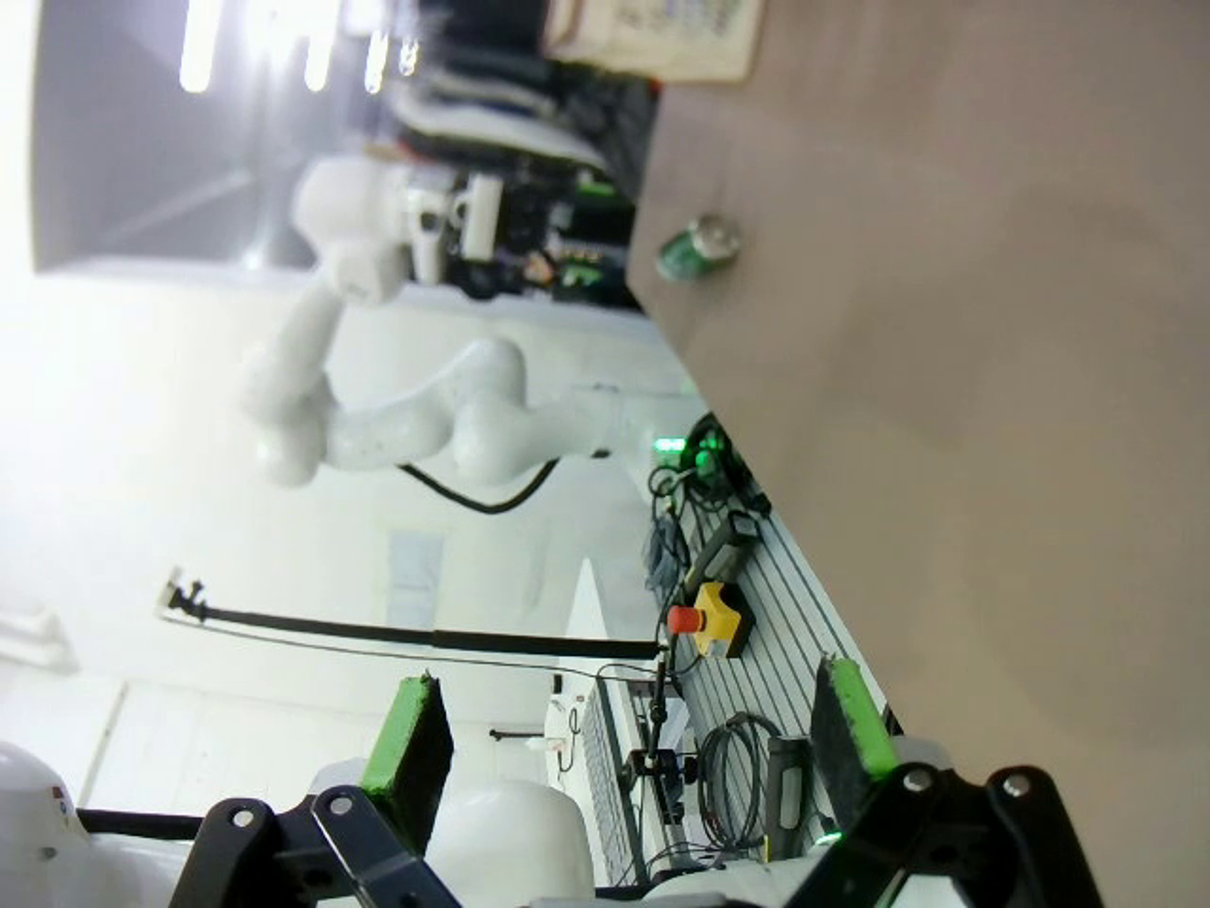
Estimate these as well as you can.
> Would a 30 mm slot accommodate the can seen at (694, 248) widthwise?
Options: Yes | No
No
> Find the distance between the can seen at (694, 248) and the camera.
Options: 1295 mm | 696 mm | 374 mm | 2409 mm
696 mm
